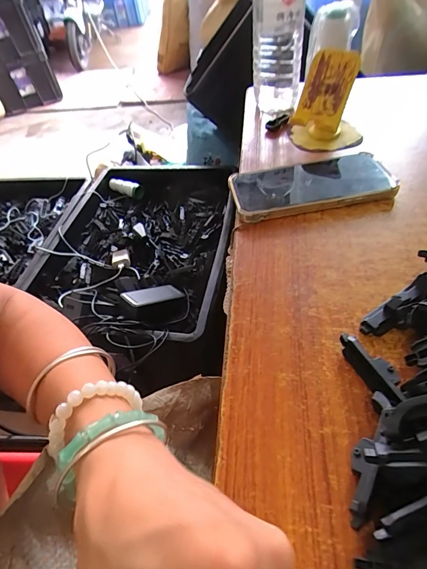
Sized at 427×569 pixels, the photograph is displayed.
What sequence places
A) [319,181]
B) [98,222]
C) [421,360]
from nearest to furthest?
[421,360], [319,181], [98,222]

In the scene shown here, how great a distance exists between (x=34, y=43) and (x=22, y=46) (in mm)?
83

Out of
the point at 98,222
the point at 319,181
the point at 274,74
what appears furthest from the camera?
the point at 98,222

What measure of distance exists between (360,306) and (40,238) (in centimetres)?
87.5

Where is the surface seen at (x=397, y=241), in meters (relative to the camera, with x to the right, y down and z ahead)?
(0.173, -0.040, 0.333)

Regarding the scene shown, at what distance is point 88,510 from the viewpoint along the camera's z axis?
12.9 cm

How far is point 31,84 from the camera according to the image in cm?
231.5

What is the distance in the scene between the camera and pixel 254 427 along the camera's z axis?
0.227 metres

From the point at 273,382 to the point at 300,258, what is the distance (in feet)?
0.424

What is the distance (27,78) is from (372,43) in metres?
2.082

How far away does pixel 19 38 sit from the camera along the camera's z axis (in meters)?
2.117

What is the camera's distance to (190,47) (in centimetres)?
204.8

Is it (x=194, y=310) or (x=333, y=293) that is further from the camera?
(x=194, y=310)

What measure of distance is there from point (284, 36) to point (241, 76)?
17.3 centimetres

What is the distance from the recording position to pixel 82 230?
0.946 meters

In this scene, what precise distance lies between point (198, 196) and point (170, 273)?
33.9 cm

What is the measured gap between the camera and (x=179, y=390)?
0.952 ft

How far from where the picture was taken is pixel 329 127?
44.0 centimetres

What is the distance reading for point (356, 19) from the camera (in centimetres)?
52.0

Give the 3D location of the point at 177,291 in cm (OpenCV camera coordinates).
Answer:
(-7.5, 1.5, 73.6)

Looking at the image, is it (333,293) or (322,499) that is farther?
(333,293)

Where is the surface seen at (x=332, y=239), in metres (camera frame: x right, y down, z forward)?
(0.115, -0.043, 0.342)

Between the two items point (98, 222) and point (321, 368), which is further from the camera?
point (98, 222)
